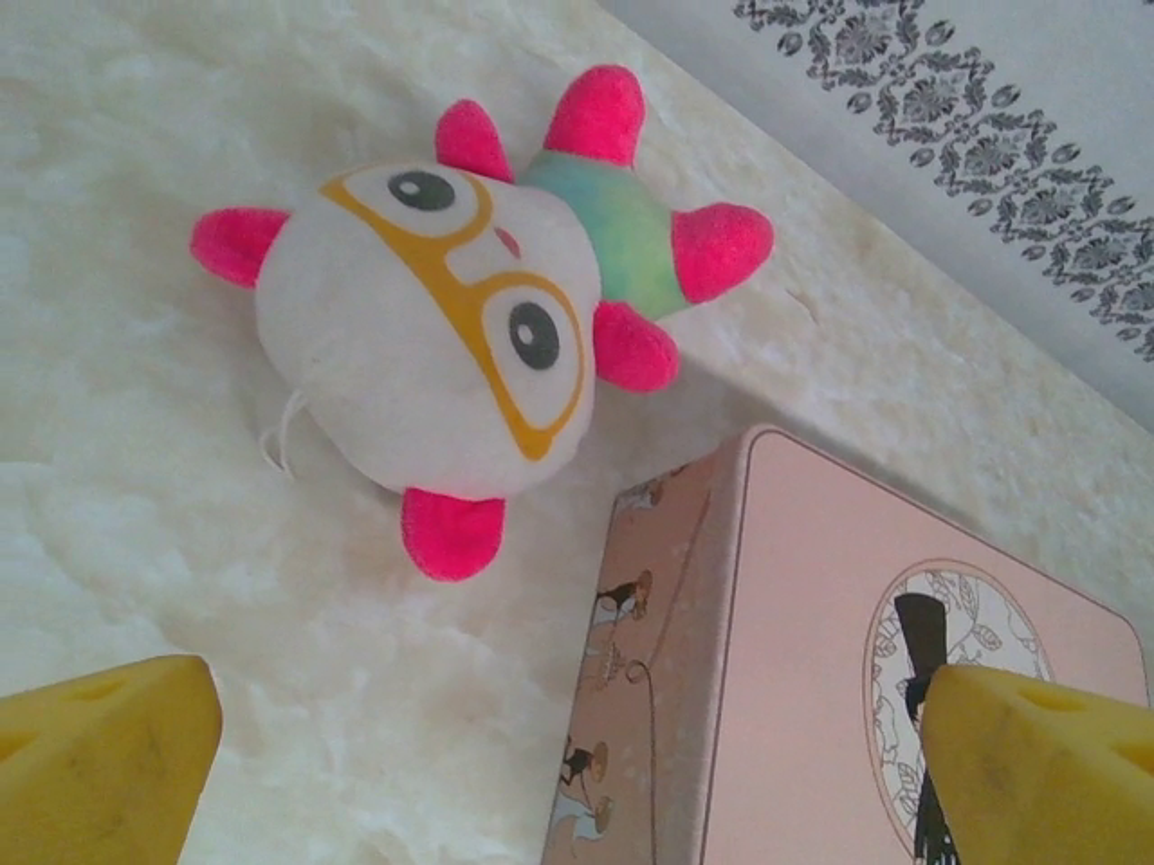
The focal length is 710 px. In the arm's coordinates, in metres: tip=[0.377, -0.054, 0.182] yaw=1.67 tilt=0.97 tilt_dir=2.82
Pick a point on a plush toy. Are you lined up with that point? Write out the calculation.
Plush toy: pixel (433, 325)
Going straight down, the gripper lands at: (301, 716)
Error right in the picture ~ 0.004 m
Error up in the picture ~ 0.105 m
Picture right, in the arm's axes = (cos(yaw), sin(yaw)) = (cos(1.67), sin(1.67)) = (-0.099, 0.995)
Picture up, in the arm's axes = (-sin(yaw), cos(yaw)) = (-0.995, -0.099)
Move = error right * picture right + error up * picture up = 0.004 * (-0.099, 0.995) + 0.105 * (-0.995, -0.099) = (-0.105, -0.006) m
Goal = tip + move = (0.377, -0.054) + (-0.105, -0.006) = (0.272, -0.060) m
Length of the move = sqrt((-0.105)**2 + (-0.006)**2) = 0.105 m
Lined up (within 0.02 m)? 0.105 >= 0.02, so no
